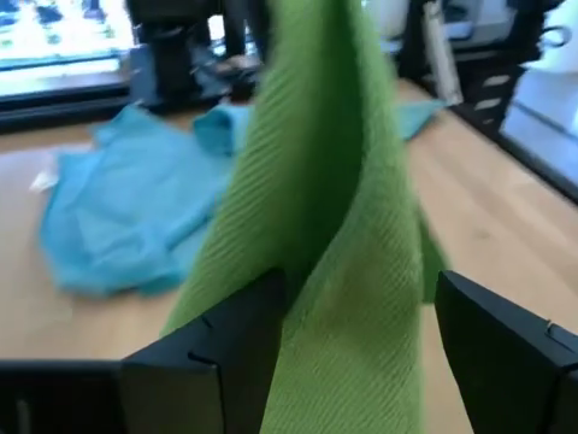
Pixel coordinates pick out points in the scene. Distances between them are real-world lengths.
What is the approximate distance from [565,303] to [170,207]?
345 millimetres

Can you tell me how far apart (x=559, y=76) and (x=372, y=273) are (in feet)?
10.763

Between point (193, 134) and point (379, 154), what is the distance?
0.395 metres

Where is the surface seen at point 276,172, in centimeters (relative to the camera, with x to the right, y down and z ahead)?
(-0.3, -1.1, 9.7)

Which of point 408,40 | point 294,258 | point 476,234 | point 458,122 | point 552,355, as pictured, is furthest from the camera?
point 408,40

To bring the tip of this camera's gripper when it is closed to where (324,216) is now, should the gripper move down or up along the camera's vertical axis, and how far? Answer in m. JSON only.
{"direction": "up", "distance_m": 0.020}

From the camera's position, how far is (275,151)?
3.76 inches

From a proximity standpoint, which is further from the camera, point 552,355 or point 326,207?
point 326,207

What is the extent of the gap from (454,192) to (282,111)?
1.149ft

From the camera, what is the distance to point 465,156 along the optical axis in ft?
1.470

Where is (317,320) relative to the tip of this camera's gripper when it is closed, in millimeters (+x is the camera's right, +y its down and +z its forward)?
(-12, 9, 2)

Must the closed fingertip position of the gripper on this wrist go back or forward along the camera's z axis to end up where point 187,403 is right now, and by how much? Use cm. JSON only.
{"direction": "back", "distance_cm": 5.7}

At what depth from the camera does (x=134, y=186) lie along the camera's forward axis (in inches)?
15.59

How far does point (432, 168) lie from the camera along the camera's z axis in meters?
0.430

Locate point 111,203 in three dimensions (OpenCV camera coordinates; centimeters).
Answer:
(-16.3, -1.3, 37.7)

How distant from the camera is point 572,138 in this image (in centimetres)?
194.9

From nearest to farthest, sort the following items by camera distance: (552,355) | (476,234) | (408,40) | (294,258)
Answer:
(552,355), (294,258), (476,234), (408,40)

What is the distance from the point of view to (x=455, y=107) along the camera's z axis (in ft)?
1.757

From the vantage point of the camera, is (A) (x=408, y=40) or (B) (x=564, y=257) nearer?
(B) (x=564, y=257)

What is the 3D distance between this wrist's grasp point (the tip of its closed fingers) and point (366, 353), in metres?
0.020

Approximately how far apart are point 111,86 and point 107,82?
0.012 metres

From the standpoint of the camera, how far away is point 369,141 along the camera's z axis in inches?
3.81

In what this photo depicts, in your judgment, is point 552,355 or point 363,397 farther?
point 363,397

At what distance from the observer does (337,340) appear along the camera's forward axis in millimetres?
112

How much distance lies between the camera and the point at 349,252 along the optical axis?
3.99 inches

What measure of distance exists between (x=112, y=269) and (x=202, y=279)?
239mm

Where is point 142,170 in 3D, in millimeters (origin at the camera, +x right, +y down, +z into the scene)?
(-149, -48, 417)
